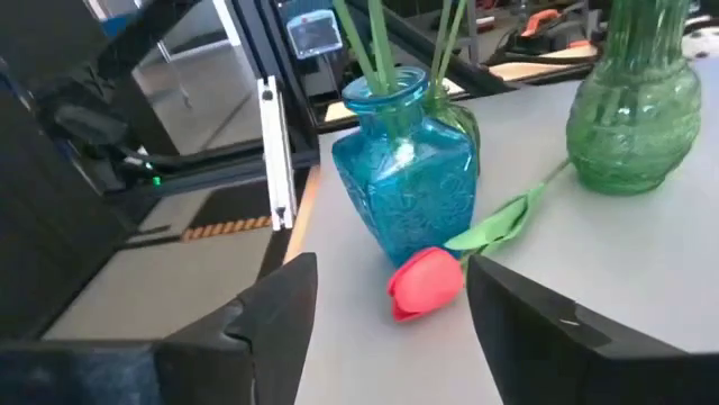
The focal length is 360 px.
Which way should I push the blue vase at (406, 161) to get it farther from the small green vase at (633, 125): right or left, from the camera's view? left
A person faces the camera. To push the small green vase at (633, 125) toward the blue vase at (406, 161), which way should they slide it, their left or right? right
